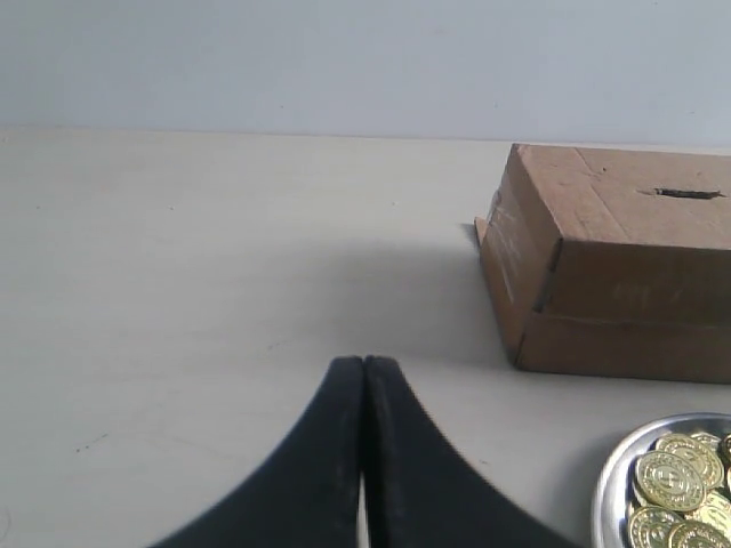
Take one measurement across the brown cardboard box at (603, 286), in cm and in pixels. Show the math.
Actual span: about 16.3 cm
Endpoints: (598, 375), (611, 149)
Span in the image = sqrt((611 - 598)^2 + (375 - 149)^2) = 226 px
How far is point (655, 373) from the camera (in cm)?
36.7
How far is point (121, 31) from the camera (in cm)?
59.1
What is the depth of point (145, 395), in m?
0.34
